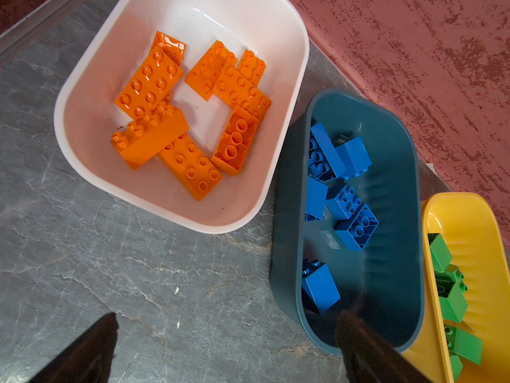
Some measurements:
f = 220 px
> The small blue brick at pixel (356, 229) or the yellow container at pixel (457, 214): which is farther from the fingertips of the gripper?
the yellow container
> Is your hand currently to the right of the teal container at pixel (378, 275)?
nope
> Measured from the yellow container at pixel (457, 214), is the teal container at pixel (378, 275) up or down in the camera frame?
down
